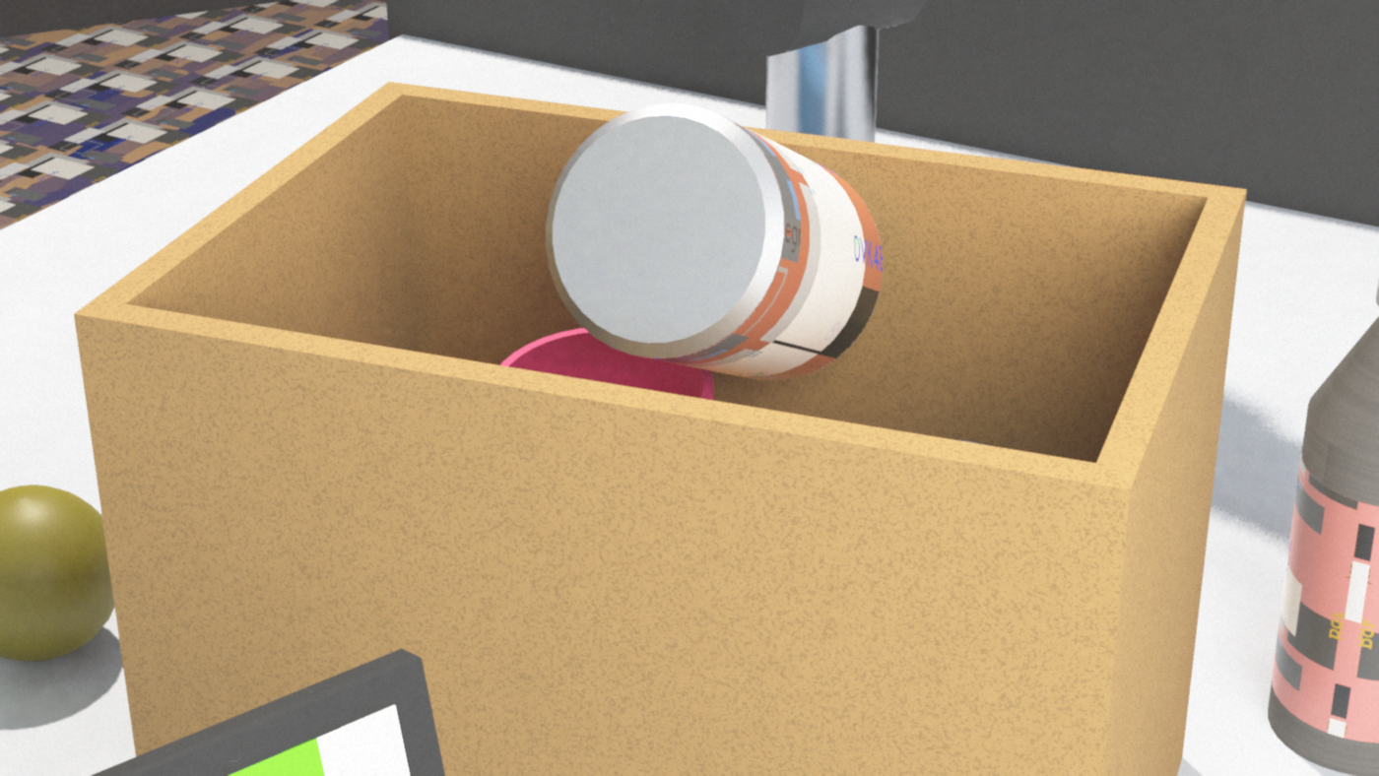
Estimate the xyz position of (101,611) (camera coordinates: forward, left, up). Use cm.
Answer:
(88.5, 22.1, -8.4)

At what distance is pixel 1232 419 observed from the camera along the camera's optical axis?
1069 mm

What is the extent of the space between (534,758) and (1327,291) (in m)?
0.646

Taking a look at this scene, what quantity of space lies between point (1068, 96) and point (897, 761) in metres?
0.749

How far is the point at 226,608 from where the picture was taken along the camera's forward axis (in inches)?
27.42

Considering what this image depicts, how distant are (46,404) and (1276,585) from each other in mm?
556

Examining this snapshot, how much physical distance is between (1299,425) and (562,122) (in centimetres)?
42.5

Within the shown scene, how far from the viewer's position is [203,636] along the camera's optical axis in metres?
0.705

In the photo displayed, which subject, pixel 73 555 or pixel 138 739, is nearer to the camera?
pixel 138 739

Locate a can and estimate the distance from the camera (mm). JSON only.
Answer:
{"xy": [711, 246], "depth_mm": 670}

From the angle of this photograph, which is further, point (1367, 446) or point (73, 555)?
point (73, 555)

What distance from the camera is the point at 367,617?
2.227 ft

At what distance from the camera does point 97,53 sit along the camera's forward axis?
397.4cm

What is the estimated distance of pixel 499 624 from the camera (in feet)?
2.175

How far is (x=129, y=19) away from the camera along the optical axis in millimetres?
4121

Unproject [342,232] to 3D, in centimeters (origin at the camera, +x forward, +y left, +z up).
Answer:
(79.4, 11.7, 5.2)

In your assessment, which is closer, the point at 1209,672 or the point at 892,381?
the point at 892,381

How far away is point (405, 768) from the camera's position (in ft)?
1.746
